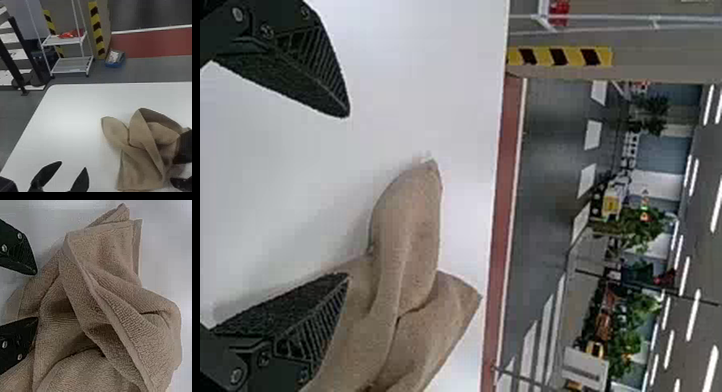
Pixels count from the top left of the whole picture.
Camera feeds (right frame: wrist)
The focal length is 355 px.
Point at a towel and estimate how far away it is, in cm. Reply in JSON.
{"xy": [407, 261], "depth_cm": 35.8}
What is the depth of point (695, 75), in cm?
217.9
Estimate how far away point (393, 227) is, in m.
0.360
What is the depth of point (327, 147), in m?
0.323
